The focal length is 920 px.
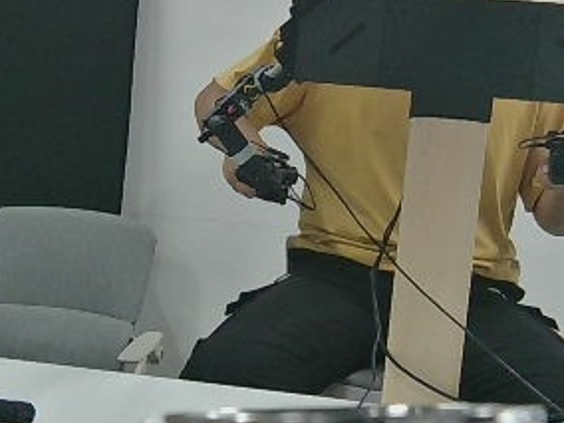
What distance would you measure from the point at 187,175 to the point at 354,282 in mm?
1012

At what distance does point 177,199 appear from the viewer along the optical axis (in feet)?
8.125

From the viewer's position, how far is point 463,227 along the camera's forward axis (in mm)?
1163

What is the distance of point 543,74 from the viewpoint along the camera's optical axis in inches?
44.64

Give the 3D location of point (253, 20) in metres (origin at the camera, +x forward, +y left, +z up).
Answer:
(2.430, 0.075, 0.497)

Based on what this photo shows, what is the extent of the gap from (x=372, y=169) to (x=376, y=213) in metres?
0.075

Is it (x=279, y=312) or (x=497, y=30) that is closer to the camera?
(x=497, y=30)

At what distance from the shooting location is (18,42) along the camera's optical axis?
7.759ft

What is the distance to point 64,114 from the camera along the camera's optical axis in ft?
7.786

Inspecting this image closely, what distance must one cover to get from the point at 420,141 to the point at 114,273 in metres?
1.248

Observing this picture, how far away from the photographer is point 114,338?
7.084 ft

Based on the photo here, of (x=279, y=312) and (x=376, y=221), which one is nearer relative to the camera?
(x=279, y=312)

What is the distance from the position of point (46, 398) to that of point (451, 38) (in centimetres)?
67.2

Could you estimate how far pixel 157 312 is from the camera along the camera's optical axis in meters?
2.507

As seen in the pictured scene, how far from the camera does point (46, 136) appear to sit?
7.792 ft

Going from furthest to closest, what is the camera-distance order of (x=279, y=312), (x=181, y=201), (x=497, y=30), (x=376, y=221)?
(x=181, y=201), (x=376, y=221), (x=279, y=312), (x=497, y=30)

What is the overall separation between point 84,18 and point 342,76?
4.487ft

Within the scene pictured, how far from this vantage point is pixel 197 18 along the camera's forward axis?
7.983 ft

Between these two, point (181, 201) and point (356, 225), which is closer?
point (356, 225)

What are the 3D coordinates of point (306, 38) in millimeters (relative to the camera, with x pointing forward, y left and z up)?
(1164, -31, 216)

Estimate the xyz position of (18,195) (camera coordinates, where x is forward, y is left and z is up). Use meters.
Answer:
(2.381, 0.679, 0.041)

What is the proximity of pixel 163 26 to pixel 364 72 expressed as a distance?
4.515 feet

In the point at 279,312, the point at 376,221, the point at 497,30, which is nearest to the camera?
the point at 497,30
